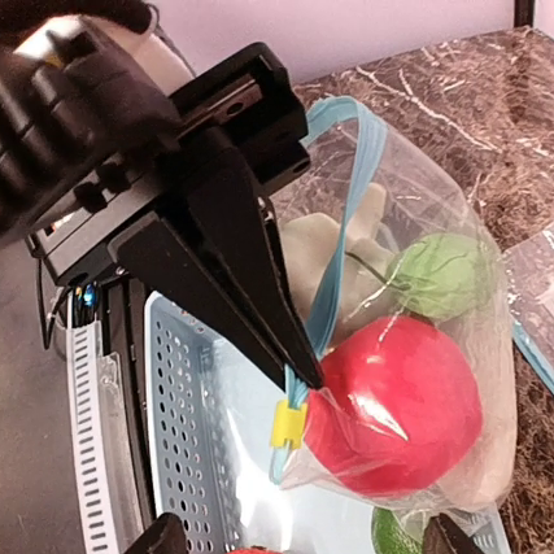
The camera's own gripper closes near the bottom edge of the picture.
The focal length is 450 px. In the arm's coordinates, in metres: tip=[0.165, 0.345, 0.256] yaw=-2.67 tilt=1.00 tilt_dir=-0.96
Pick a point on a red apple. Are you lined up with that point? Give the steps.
Red apple: at (397, 421)
Where the gripper would land if lowered straight down: (373, 548)
Offset right in the image: about 0.023 m
Offset up in the image: about 0.041 m
Image right, in the arm's axes = (cos(yaw), sin(yaw)) = (cos(-2.67), sin(-2.67)) = (-0.891, -0.454)
Image up, in the arm's axes = (-sin(yaw), cos(yaw)) = (0.454, -0.891)
Move = offset right * image right + offset up * image up = 0.023 * (-0.891, -0.454) + 0.041 * (0.454, -0.891) = (-0.002, -0.047) m
Target = tip + move = (0.165, 0.345) + (-0.002, -0.047) = (0.163, 0.298) m
Distance to move = sqrt((-0.002)^2 + (-0.047)^2) = 0.047 m
Lined up (within 0.02 m)? 0.047 >= 0.02, so no
